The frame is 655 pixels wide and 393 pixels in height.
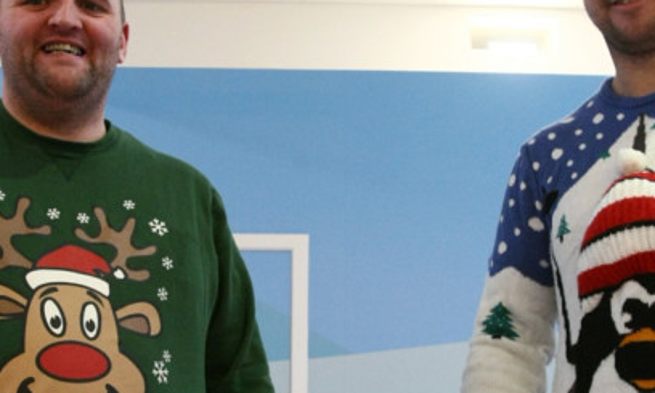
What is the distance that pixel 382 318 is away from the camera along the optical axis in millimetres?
3510

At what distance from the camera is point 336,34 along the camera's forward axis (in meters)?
3.96

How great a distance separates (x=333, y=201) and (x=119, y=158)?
2.13 meters

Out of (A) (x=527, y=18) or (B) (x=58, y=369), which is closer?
(B) (x=58, y=369)

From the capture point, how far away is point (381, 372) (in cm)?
345

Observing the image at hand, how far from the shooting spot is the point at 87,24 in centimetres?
153

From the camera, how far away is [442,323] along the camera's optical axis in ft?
11.6

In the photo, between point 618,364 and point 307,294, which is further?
point 307,294

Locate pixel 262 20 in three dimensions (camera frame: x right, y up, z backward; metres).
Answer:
(-0.25, 0.69, -3.98)

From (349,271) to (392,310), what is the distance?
0.67 feet

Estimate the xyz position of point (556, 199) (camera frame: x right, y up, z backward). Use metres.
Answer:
(0.34, 0.00, -1.51)

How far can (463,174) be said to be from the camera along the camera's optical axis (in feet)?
12.1

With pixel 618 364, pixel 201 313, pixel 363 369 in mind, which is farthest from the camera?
pixel 363 369

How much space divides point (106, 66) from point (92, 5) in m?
0.10

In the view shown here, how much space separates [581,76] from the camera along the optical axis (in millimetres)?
3837

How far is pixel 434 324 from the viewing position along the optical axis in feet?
11.5

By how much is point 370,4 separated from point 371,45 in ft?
0.63

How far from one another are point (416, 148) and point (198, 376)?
235cm

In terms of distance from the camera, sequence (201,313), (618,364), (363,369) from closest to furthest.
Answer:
(618,364)
(201,313)
(363,369)

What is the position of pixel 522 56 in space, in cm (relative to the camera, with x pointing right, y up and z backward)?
(76, 54, -394)

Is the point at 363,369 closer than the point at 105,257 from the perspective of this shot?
No

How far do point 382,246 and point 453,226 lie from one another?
26 cm

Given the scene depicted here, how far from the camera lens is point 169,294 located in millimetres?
1463
